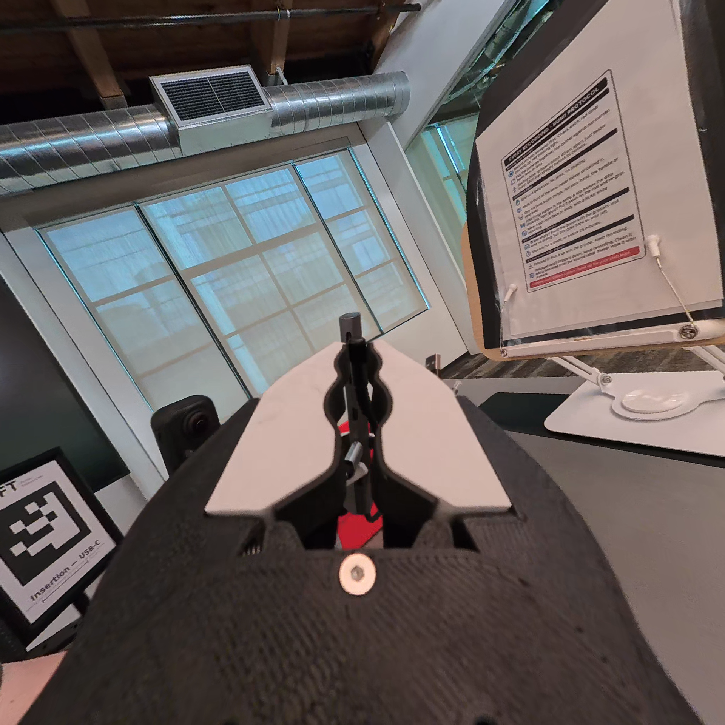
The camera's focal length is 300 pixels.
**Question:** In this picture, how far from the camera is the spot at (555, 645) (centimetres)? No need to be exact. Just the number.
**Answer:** 4

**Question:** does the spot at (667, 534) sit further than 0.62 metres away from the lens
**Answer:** no

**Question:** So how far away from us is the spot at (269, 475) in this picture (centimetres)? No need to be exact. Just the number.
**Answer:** 7

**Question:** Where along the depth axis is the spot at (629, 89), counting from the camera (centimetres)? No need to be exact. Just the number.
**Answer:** 27

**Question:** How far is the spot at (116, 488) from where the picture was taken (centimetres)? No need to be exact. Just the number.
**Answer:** 216

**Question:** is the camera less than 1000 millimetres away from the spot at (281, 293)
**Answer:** no

